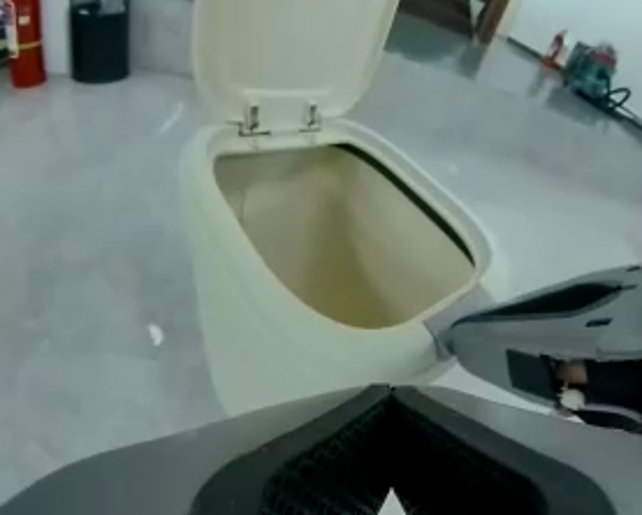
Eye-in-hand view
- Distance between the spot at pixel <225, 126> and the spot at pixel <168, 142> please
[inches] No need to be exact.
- 29 inches
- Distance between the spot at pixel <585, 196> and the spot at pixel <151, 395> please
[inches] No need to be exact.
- 70 inches
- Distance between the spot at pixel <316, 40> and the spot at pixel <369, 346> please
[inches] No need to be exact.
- 10 inches
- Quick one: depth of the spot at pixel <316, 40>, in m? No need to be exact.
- 0.28 metres
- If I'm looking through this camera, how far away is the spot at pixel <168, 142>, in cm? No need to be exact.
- 92 centimetres
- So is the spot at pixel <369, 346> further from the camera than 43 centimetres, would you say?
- no
